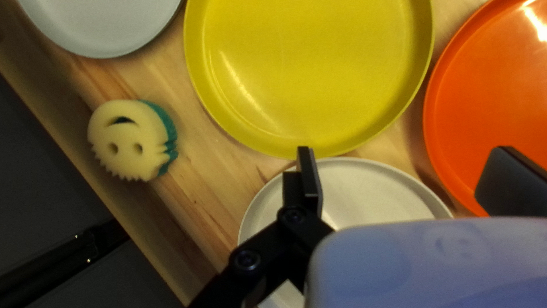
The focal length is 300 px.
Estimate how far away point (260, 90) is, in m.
0.344
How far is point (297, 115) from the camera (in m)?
0.340
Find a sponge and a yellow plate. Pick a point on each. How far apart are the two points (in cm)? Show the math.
Sponge: pixel (132, 131), depth ≈ 35.5 cm
Yellow plate: pixel (308, 66), depth ≈ 32.7 cm
Offset in the image plane ≈ 21.3 cm
Depth offset = 35.5 - 32.7 = 2.8 cm
Distance = √(offset in the image plane² + depth offset²) = √(21.3² + 2.8²) = 21.5 cm
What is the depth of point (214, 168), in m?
0.383
